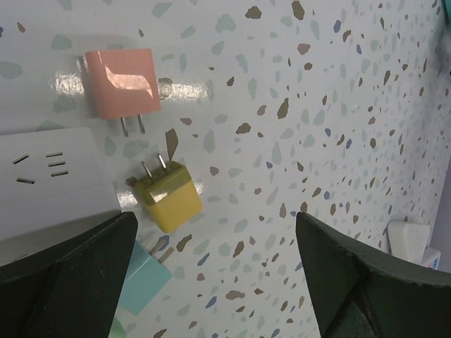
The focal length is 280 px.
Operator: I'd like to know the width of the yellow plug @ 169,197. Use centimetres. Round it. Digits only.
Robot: 4
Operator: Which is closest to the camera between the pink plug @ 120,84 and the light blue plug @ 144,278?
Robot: pink plug
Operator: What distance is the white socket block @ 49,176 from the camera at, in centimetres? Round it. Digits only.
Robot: 13
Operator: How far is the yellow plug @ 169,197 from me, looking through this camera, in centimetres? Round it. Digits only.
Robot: 21
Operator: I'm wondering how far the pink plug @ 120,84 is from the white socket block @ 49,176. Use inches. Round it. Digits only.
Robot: 3
